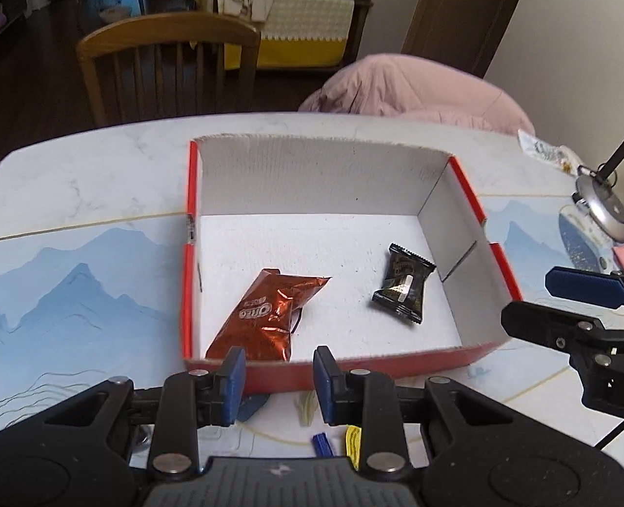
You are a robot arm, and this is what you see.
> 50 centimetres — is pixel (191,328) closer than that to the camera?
yep
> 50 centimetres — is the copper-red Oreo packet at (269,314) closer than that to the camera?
yep
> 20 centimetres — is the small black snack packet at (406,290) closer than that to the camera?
nope
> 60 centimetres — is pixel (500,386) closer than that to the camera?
yep
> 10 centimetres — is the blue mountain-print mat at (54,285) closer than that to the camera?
nope
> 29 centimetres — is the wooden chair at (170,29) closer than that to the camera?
nope
